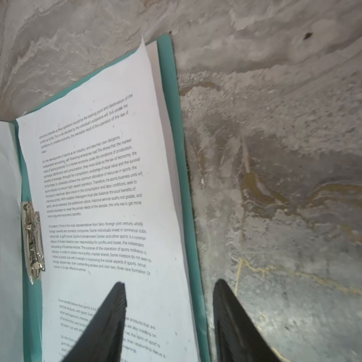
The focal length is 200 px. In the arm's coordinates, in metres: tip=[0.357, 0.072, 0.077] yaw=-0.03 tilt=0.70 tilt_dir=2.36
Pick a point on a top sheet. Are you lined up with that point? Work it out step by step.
Top sheet: pixel (102, 188)
Spot straight below the gripper: (207, 249)
Error right in the picture ≈ -0.105 m
Error up in the picture ≈ 0.040 m
Picture right, in the arm's axes = (cos(yaw), sin(yaw)) = (cos(-0.03), sin(-0.03)) = (1.000, -0.030)
Picture up, in the arm's axes = (-sin(yaw), cos(yaw)) = (0.030, 1.000)
Move = error right × picture right + error up × picture up = -0.105 × (1.000, -0.030) + 0.040 × (0.030, 1.000) = (-0.104, 0.043) m
Target = tip + move = (0.357, 0.072) + (-0.104, 0.043) = (0.253, 0.115) m
Distance to move = √((-0.104)² + 0.043²) = 0.113 m
Lined up (within 0.02 m)? 0.113 ≥ 0.02, so no
